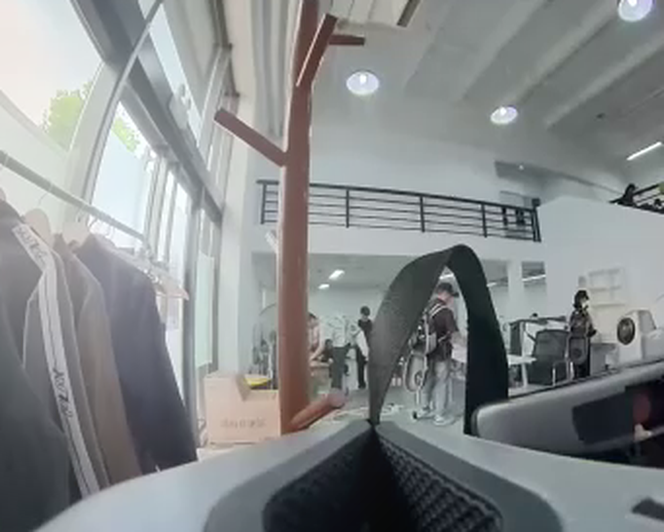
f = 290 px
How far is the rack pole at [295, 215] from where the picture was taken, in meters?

0.31 m.

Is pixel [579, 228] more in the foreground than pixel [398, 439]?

No.

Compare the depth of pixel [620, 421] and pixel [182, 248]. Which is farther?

Pixel [182, 248].

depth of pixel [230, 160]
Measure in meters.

3.97 m.

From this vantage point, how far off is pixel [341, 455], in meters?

0.08 m.

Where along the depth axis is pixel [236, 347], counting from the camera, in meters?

3.53 m.

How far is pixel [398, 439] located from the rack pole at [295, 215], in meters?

0.25 m.

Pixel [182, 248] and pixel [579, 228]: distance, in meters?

6.75 m.

